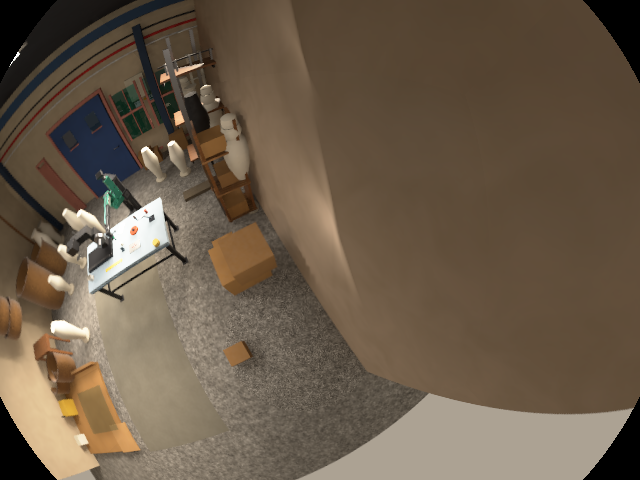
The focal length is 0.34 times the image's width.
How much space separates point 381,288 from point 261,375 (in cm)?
230.7

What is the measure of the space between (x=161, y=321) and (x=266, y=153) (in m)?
2.93

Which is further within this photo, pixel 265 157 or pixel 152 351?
pixel 152 351

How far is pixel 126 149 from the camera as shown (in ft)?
10.49

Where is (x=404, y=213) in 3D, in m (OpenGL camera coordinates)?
(0.306, 0.096, -0.733)

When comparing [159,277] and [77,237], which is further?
[159,277]

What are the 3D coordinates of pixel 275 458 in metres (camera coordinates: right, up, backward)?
(-0.620, -3.045, -1.830)

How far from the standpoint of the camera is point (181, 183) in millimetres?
3724

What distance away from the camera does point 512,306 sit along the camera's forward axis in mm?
435

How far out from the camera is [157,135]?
3.69 metres

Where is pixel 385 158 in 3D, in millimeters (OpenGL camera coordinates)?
(226, 282, -682)

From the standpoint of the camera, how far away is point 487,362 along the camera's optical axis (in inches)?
22.87

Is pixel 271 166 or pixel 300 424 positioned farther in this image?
pixel 300 424

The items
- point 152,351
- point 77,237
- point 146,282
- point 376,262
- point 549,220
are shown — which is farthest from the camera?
point 146,282

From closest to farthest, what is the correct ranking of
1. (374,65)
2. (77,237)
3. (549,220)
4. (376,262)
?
(549,220) < (374,65) < (376,262) < (77,237)

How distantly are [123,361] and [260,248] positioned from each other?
10.693 ft

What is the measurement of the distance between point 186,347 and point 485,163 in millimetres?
3574

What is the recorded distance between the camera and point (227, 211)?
10.269ft

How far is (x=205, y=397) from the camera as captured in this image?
84.36 inches

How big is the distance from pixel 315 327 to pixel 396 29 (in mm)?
3046

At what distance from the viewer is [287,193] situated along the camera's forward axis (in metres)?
1.88

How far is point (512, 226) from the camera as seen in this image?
377 mm

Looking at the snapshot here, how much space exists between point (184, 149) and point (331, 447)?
6546 millimetres
